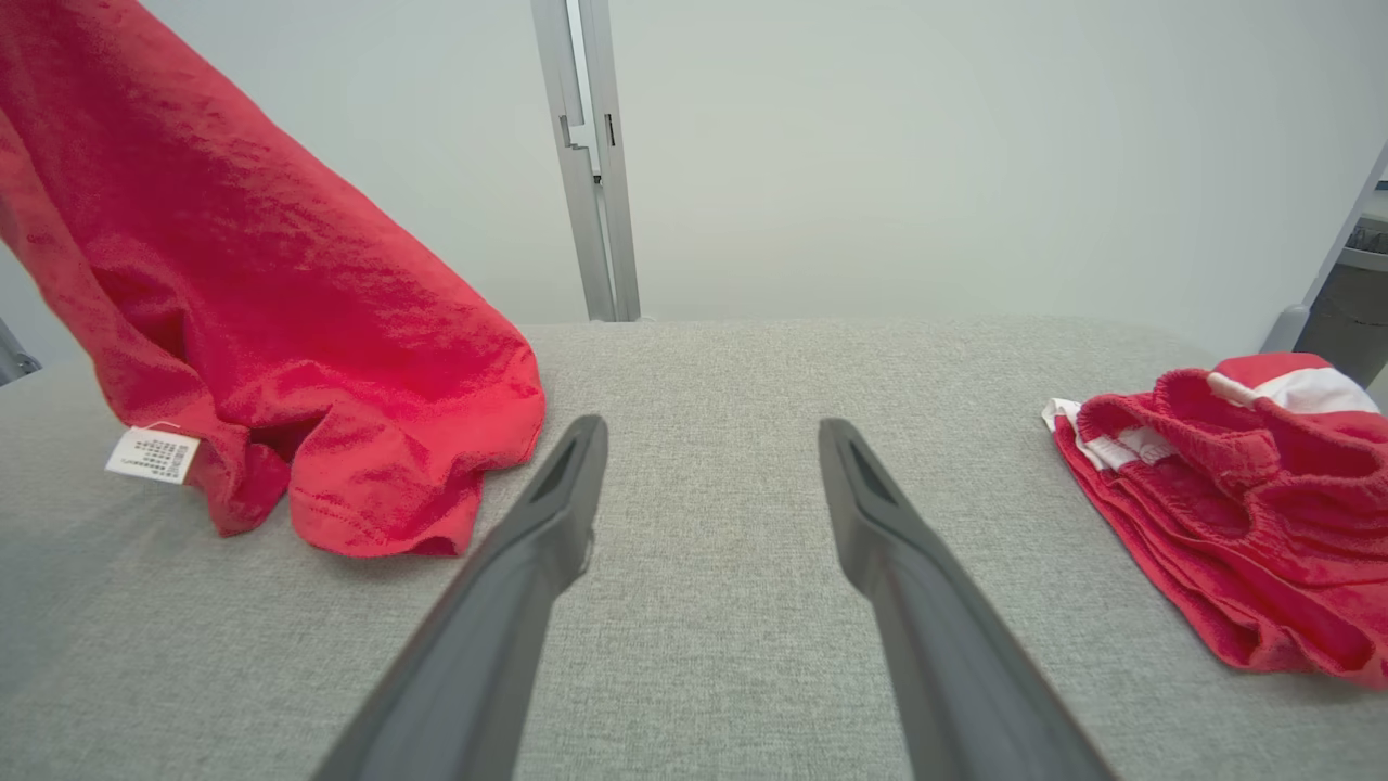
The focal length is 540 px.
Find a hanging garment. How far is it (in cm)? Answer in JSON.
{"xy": [270, 327], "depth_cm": 26.4}
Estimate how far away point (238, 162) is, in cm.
22.8
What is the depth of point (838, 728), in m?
0.174
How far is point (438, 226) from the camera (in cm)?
70.7
